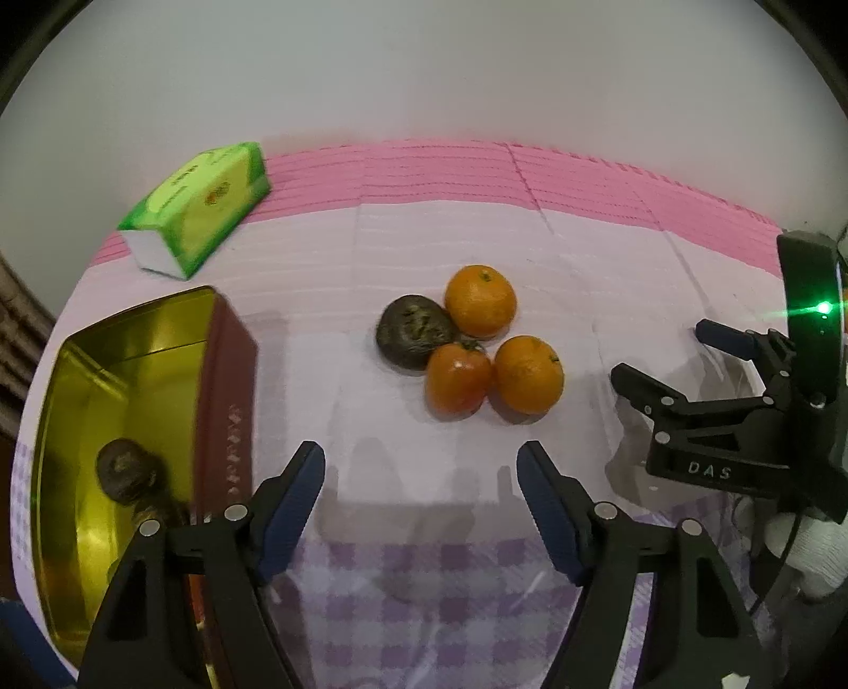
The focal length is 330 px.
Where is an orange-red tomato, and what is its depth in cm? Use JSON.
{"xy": [457, 369], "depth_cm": 14.2}
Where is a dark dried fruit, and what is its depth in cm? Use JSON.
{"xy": [413, 326], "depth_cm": 16.0}
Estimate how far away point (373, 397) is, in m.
0.166
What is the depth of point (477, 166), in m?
0.289
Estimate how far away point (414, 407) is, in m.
0.163
